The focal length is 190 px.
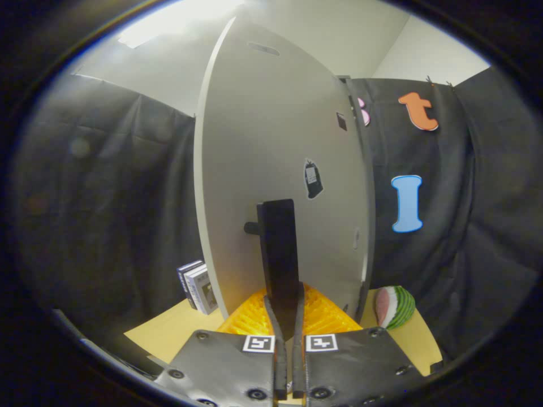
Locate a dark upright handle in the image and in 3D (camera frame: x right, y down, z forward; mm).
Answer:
[278, 248], at (4, 31, 109)

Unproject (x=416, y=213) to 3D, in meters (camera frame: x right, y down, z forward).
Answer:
(0.443, 0.032, 0.442)

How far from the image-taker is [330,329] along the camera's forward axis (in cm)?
7.1

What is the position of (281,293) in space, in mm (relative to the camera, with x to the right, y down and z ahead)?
(5, 67, 108)

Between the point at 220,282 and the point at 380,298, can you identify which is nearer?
the point at 220,282

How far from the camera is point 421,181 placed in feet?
1.395

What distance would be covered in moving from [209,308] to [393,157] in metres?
0.808

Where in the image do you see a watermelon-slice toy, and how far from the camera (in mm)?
(395, 306), 289 mm

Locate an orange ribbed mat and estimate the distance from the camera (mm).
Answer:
(319, 316), 85 mm

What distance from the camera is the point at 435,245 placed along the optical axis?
0.408 meters

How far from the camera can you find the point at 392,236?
487 mm

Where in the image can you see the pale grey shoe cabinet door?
(274, 152)

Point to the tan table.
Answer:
(172, 333)

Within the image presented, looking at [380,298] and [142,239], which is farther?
[142,239]

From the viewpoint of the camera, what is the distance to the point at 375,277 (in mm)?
519

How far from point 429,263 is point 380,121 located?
571 millimetres

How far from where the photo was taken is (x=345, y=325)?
0.234ft

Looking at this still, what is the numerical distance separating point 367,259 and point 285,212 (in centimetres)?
22.4

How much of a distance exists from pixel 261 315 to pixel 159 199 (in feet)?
2.682

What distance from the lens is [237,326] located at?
3.09 inches

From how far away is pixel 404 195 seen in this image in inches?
18.10

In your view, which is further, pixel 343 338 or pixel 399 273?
pixel 399 273
